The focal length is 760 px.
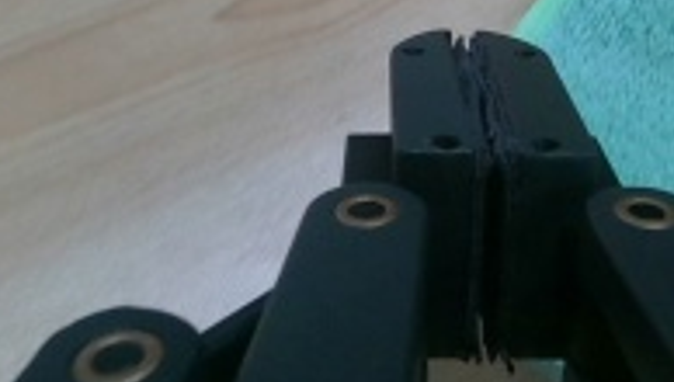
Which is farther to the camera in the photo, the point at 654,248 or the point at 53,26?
the point at 53,26

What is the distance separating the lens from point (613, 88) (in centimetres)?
18.1

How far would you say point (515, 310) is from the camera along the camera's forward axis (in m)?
0.087

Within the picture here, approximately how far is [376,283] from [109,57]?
0.122m

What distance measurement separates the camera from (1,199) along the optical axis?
6.17 inches

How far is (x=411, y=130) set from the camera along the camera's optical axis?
90 mm

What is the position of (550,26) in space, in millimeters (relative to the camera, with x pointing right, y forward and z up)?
(55, 186, 42)

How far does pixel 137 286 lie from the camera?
0.503ft

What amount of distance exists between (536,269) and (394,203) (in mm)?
19

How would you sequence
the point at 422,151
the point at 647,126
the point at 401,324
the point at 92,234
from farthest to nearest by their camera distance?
1. the point at 647,126
2. the point at 92,234
3. the point at 422,151
4. the point at 401,324

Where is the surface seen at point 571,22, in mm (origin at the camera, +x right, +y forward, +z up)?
(61, 187, 43)

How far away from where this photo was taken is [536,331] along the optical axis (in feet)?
0.287

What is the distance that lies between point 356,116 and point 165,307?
0.191 feet

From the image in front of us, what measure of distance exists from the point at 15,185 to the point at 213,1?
0.198 feet

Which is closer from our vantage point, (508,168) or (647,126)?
(508,168)

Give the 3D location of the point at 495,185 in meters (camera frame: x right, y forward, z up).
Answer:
(0.019, 0.088, 0.001)

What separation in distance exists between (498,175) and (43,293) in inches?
3.92

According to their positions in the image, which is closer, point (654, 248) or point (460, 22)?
point (654, 248)

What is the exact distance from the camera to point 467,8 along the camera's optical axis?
0.189 meters

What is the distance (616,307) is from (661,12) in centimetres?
14.7

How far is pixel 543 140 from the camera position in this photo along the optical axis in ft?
0.284

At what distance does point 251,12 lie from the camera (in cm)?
18.1

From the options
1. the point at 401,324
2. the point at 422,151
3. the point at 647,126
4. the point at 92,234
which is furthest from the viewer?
the point at 647,126
